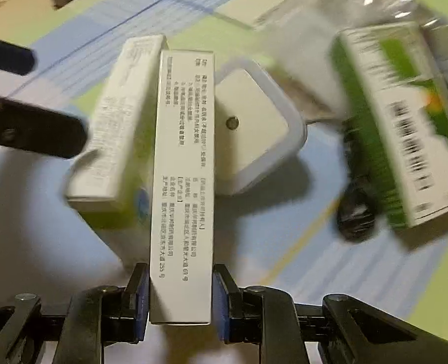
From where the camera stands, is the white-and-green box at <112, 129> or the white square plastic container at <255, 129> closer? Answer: white-and-green box
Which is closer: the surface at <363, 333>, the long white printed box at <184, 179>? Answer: surface at <363, 333>
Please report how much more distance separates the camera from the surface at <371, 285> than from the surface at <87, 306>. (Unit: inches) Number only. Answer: 4.1
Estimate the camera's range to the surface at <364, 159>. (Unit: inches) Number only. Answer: 8.6
